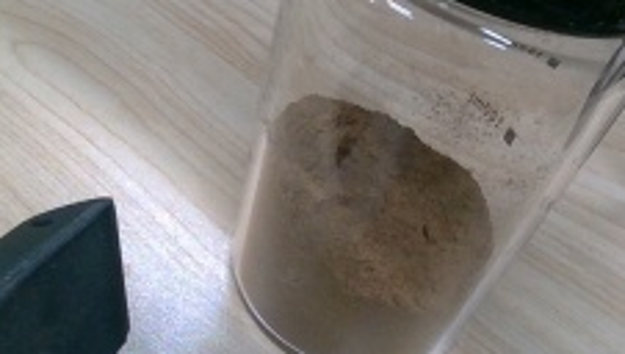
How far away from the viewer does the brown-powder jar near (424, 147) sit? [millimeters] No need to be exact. 86
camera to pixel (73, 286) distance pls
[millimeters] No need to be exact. 78
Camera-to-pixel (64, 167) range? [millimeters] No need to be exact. 153
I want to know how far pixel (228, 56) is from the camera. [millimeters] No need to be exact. 200
